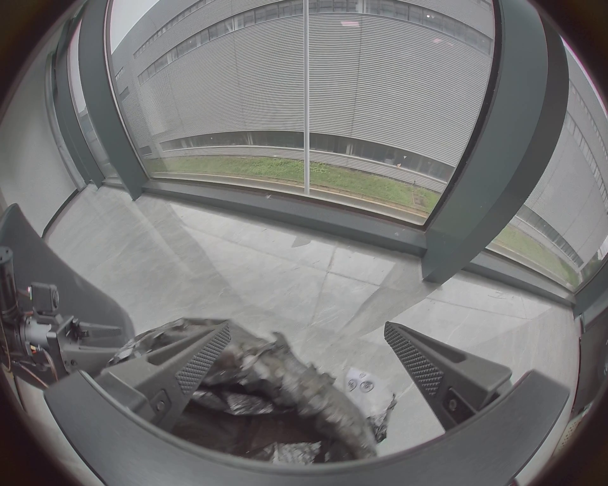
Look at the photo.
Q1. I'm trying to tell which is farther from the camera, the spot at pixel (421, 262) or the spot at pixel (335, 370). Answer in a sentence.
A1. Of the pair the spot at pixel (421, 262) and the spot at pixel (335, 370), the one farther out is the spot at pixel (421, 262).

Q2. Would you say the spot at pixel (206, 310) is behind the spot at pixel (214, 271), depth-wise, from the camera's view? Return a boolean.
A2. False

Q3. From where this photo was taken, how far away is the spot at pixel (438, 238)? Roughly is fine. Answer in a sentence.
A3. The picture puts the spot at pixel (438, 238) at a depth of 368 millimetres.

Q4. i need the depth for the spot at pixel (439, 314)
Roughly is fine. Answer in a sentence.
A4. The spot at pixel (439, 314) has a depth from the camera of 329 millimetres.

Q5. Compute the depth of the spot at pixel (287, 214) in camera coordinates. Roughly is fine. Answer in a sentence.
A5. The depth at the spot at pixel (287, 214) is 516 millimetres.

